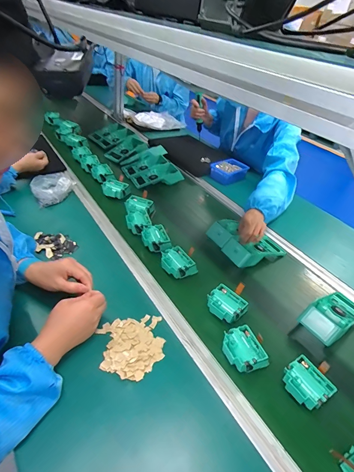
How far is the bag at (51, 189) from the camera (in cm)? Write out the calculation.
Endpoints: (29, 187), (73, 187)
Physical size ~ 14.1 cm
Size in pixels = 73 - 29 = 44 px
Focal length ~ 290 px
Distance from the camera = focal length * physical size / size in pixels = 290 * 14.1 / 44 = 92.9 cm
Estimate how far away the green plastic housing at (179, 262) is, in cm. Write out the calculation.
Endpoints: (166, 249), (191, 275)
Physical size ~ 9.1 cm
Size in pixels = sqrt((191 - 166)**2 + (275 - 249)**2) = 36 px
Distance from the camera = focal length * physical size / size in pixels = 290 * 9.1 / 36 = 73.3 cm
